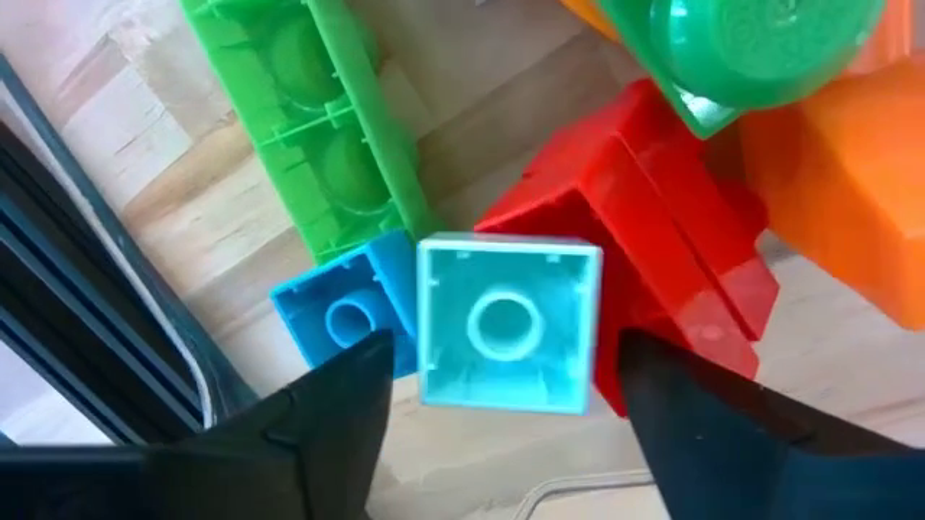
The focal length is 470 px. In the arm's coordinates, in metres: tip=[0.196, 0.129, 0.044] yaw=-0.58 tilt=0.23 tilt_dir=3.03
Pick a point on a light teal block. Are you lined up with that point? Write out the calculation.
Light teal block: pixel (505, 325)
Where the gripper would land: (509, 345)
Gap right in the image ≈ 0.000 m
Gap up in the image ≈ 0.016 m
Image right, in the arm's axes = (cos(yaw), sin(yaw)) = (cos(-0.58), sin(-0.58)) = (0.836, -0.548)
Image up, in the arm's axes = (-sin(yaw), cos(yaw)) = (0.548, 0.836)
Move = gap right × image right + gap up × image up = 0.000 × (0.836, -0.548) + 0.016 × (0.548, 0.836) = (0.009, 0.013) m
New position = tip + move = (0.196, 0.129) + (0.009, 0.013) = (0.205, 0.142) m
Length of the move = √(0.009² + 0.013²) = 0.016 m
Lined up (within 0.02 m)? 0.016 < 0.02, so yes
